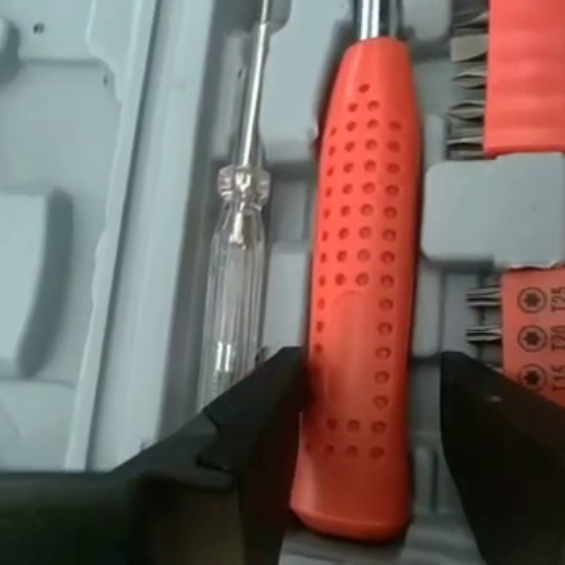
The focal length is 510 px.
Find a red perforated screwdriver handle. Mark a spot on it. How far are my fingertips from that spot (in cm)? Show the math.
Where the fingertips would meet: pixel (377, 376), depth: about 11.0 cm
Red perforated screwdriver handle: pixel (352, 485), depth: about 9.5 cm
Forward = object depth - fingertip depth = 9.5 - 11.0 = -1.5 cm
Right of the fingertips: about -0.6 cm
Down from the fingertips: about 1.8 cm
Distance = sqrt(forward^2 + right^2 + down^2) = sqrt((-1.5)^2 + (-0.6)^2 + 1.8^2) = 2.4 cm
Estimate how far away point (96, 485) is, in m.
0.034
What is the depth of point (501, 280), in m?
0.100
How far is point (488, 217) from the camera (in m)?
0.100
